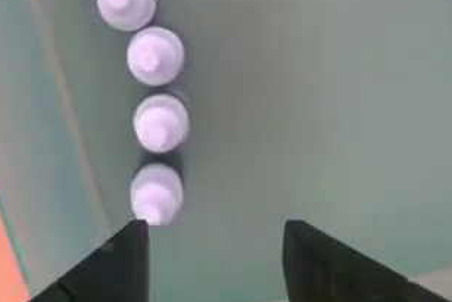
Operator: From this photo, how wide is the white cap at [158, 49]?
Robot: 17 millimetres
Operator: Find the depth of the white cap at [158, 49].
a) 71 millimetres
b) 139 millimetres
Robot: b)
